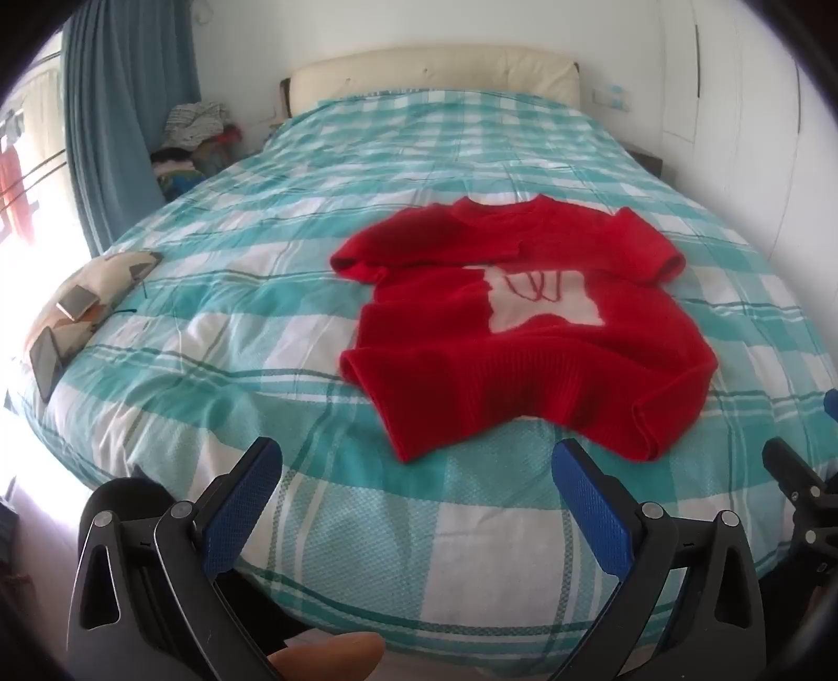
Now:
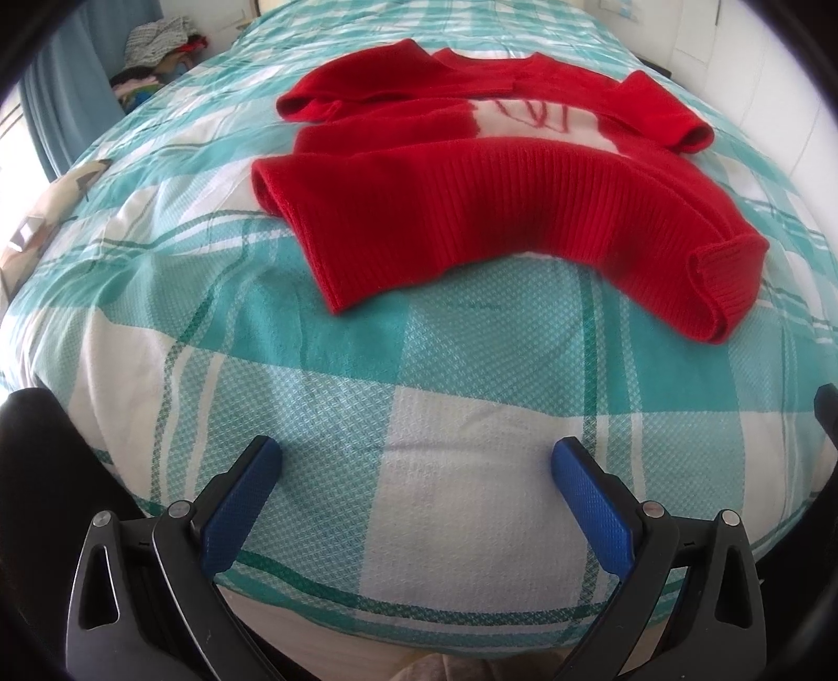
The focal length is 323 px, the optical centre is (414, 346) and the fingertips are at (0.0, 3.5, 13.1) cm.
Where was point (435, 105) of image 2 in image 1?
[459, 278]
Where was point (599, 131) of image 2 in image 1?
[586, 290]
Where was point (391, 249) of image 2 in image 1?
[437, 422]
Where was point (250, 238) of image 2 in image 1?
[333, 398]
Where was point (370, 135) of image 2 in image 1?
[415, 319]
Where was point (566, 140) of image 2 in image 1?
[558, 311]
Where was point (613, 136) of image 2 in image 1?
[597, 292]
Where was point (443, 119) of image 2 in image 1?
[467, 302]
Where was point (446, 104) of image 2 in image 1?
[467, 278]
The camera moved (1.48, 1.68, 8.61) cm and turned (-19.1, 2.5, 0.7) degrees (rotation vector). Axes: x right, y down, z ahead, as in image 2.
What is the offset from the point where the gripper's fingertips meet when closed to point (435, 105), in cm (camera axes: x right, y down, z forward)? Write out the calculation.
Same point in image 1: (459, 278)
Lens distortion: too large to triangulate
Depth ≈ 20.7 cm
Right of the camera ≈ 1.7 cm
Down from the camera ≈ -19.5 cm
Offset = (right, down, depth) − fingertips = (1.7, -19.5, 20.7) − (0.0, 3.5, 13.1) = (1.7, -23.0, 7.6) cm
Between the fingers? no
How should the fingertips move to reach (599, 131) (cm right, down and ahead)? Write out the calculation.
Same point in image 1: (586, 290)
Lens distortion: too large to triangulate
Depth ≈ 18.7 cm
Right of the camera ≈ 15.1 cm
Down from the camera ≈ -17.6 cm
Offset = (right, down, depth) − fingertips = (15.1, -17.6, 18.7) − (0.0, 3.5, 13.1) = (15.1, -21.1, 5.6) cm
Between the fingers? no
